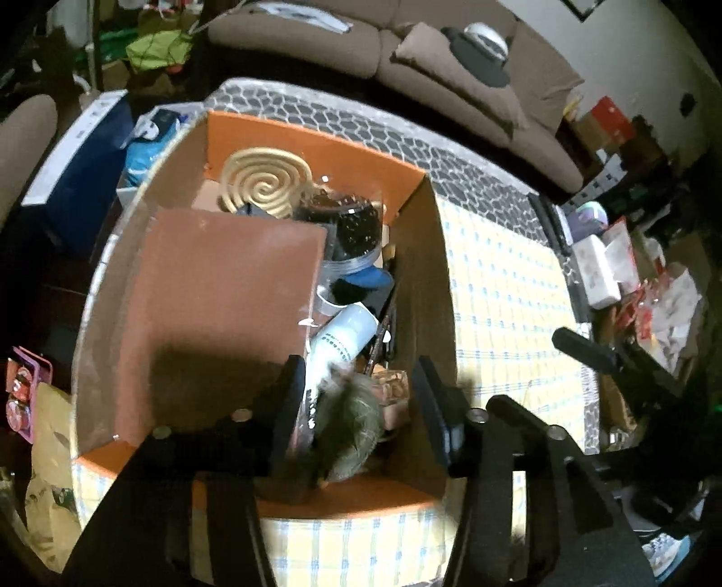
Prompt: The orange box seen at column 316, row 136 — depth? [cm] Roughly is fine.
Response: 23cm

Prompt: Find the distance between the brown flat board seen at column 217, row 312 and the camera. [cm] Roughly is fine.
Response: 16cm

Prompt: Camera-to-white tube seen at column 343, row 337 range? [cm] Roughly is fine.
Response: 21cm

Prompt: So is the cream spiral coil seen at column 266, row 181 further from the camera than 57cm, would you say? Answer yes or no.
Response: No

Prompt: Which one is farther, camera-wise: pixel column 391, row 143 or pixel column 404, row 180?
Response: Pixel column 391, row 143

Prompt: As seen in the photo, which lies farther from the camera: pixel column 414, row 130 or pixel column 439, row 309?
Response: Pixel column 414, row 130

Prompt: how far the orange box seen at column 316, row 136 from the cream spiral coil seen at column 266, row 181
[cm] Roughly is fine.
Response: 6cm

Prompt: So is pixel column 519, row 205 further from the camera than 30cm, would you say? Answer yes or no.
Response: Yes

